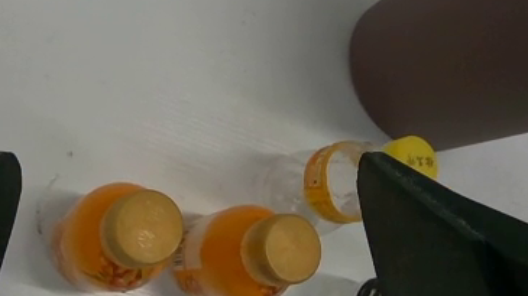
Q1. Which vertical edge of the picture, right or left, is nearest to the yellow cap at (x=142, y=224)?
A1. Left

Q2. In a pixel editor, which arrow, right or left, would you hold to drag a marker placed on the yellow cap at (x=142, y=224) over to the orange bottle at (x=242, y=253)?
A2. Right

